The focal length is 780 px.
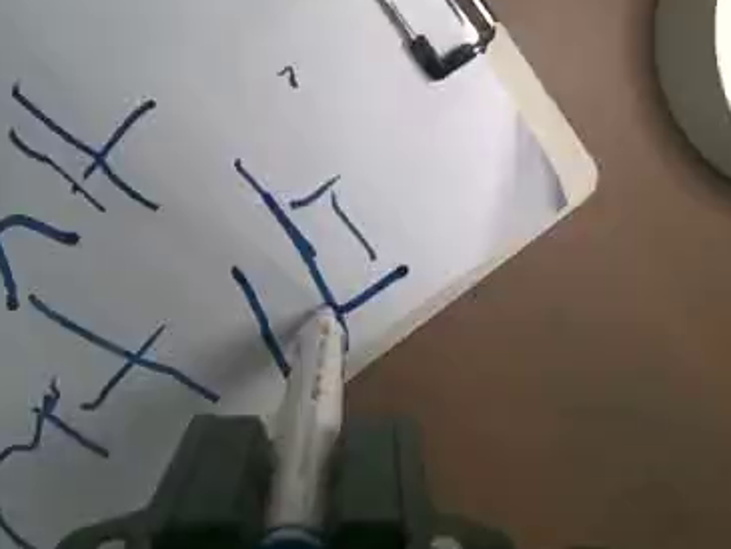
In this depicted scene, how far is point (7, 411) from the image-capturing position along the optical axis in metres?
0.257

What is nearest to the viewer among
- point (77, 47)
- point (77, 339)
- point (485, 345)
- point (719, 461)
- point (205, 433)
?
point (205, 433)

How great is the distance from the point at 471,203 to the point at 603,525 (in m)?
0.135

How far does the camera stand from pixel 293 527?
120 mm

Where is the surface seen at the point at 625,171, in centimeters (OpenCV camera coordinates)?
(9.0, -3.6, 26.7)

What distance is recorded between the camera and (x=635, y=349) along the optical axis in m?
0.283

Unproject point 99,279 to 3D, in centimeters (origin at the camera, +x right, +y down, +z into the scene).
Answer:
(-8.6, 0.1, 25.0)

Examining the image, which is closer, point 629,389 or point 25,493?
point 25,493

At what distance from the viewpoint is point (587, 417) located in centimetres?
28.7

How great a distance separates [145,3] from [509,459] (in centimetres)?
20.0

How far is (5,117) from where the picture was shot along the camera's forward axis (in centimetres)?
23.4

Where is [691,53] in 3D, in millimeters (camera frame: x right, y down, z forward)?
(102, -69, 238)

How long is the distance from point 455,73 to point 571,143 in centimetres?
4.8

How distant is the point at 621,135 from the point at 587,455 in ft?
0.384

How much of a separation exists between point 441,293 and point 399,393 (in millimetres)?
39

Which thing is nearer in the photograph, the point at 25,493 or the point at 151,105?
the point at 151,105

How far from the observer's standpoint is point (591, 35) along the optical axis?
0.255 m

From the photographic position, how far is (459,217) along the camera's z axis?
0.855ft

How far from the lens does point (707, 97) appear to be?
239 millimetres

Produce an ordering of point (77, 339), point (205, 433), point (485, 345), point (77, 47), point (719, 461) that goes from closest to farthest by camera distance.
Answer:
1. point (205, 433)
2. point (77, 47)
3. point (77, 339)
4. point (485, 345)
5. point (719, 461)

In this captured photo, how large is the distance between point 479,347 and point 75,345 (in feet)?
0.448

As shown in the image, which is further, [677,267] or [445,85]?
[677,267]

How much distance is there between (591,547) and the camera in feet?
0.982
